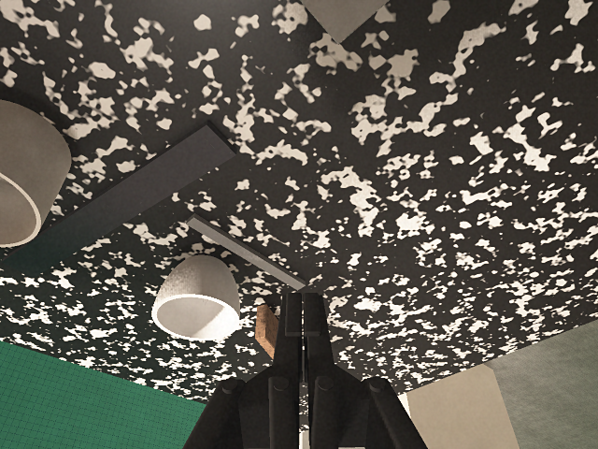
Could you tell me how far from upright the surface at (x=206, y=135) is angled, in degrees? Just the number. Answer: 90
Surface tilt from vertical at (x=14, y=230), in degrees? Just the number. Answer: 2
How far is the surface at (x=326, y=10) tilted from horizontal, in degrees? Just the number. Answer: 0
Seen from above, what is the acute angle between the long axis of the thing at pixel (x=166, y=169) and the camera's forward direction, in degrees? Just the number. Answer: 56
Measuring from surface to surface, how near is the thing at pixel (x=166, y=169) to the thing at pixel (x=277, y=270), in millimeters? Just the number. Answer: 26
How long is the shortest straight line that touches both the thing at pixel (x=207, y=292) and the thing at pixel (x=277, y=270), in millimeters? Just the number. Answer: 15
